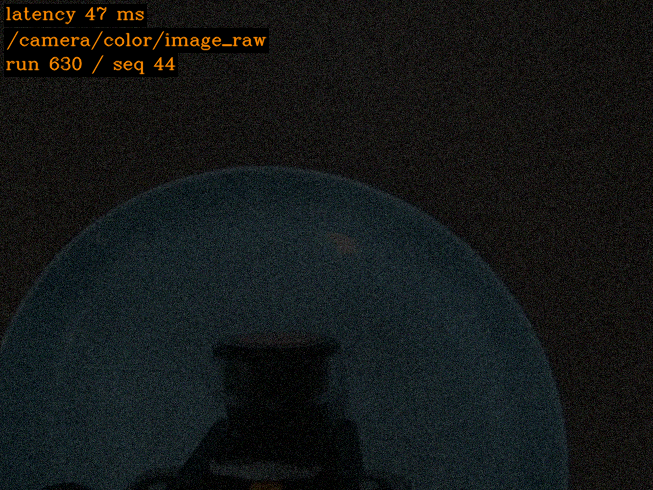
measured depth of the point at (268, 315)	0.172 meters
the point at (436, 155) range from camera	0.174 meters
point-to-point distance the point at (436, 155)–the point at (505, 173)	0.024 meters
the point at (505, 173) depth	0.173 meters
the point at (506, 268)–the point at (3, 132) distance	0.185 meters
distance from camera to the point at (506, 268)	0.172 meters
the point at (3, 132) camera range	0.181 meters
